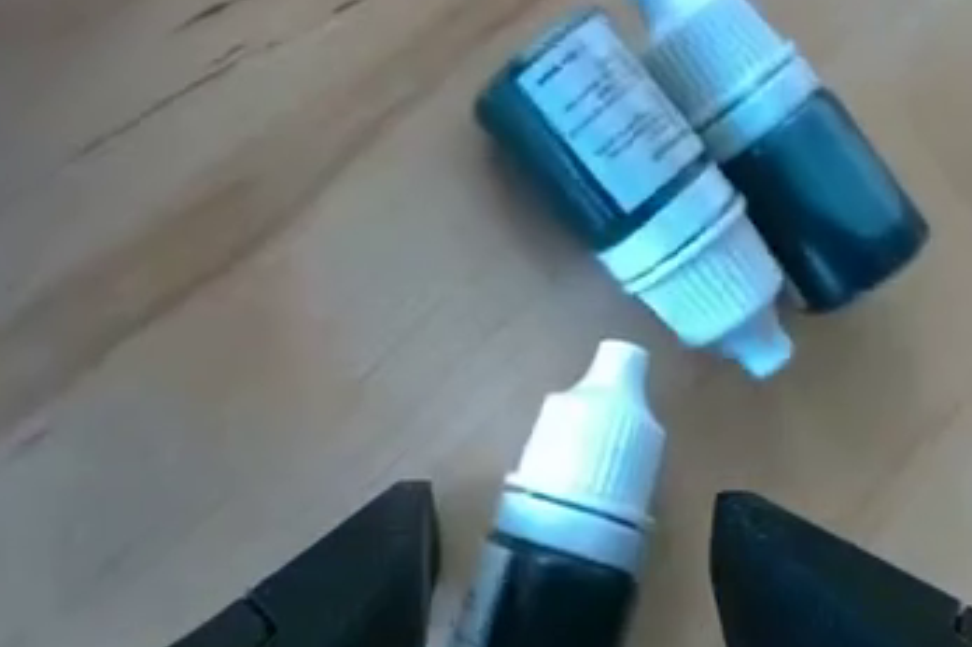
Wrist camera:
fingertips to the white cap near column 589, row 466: 0.6 inches
